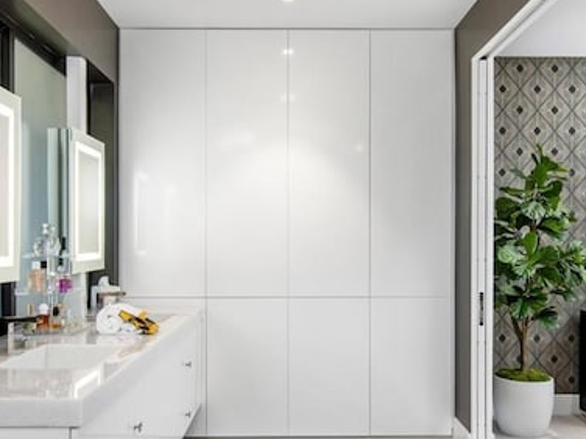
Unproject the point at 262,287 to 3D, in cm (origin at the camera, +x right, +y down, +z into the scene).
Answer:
(-18, 41, 431)

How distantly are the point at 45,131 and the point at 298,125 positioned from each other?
57.7 inches

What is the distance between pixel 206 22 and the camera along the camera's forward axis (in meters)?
4.22

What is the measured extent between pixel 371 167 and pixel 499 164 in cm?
115

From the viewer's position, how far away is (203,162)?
4323mm

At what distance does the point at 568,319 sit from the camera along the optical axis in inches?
196

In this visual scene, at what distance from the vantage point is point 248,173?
14.2 ft

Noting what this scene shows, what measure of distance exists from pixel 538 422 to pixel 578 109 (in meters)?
2.16

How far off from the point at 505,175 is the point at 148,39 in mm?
2527

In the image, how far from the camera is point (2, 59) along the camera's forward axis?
10.1 feet

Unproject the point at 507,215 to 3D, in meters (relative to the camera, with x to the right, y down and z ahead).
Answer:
(1.32, -0.02, 4.46)

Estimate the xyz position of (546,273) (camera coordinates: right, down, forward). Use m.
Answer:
(1.54, 0.33, 4.39)

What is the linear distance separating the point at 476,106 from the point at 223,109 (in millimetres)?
1462

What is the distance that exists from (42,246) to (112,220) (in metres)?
1.13

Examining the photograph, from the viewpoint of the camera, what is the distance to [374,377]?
4.31 metres

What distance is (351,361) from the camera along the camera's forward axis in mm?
4314

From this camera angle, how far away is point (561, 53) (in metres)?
4.86

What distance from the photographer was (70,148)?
3363mm
